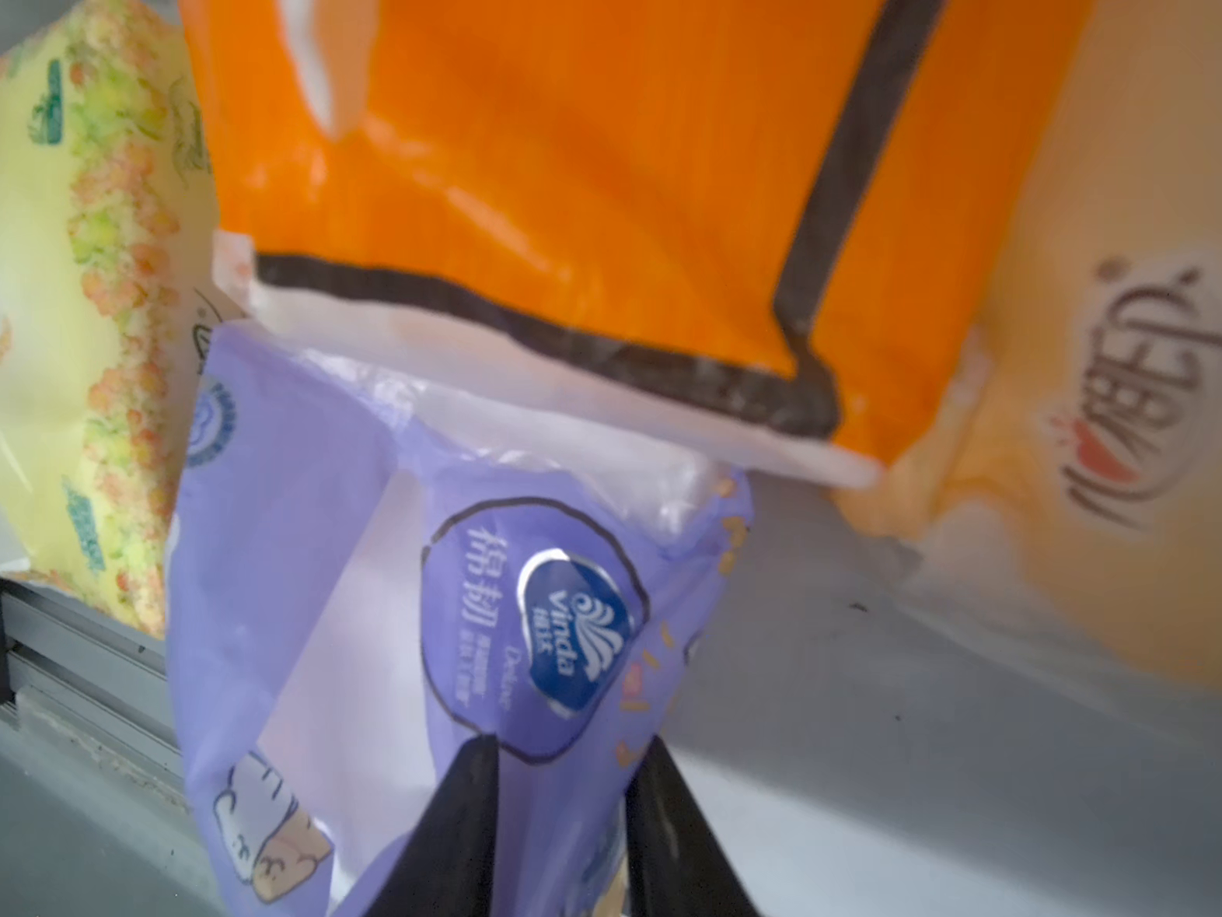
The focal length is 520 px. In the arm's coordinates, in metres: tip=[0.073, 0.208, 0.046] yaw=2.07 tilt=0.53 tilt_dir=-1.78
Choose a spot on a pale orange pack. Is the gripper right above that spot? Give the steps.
Pale orange pack: pixel (1128, 404)
Spot straight below the gripper: (568, 764)
Offset right in the image: about 0.066 m
Offset up in the image: about 0.062 m
Image right, in the arm's axes = (cos(yaw), sin(yaw)) = (cos(2.07), sin(2.07)) = (-0.479, 0.878)
Image up, in the arm's axes = (-sin(yaw), cos(yaw)) = (-0.878, -0.479)
Move = offset right * image right + offset up * image up = 0.066 * (-0.479, 0.878) + 0.062 * (-0.878, -0.479) = (-0.086, 0.028) m
New position = tip + move = (0.073, 0.208) + (-0.086, 0.028) = (-0.013, 0.236) m
Distance to move = sqrt((-0.086)^2 + 0.028^2) = 0.090 m
Lined up (within 0.02 m)? 0.090 >= 0.02, so no
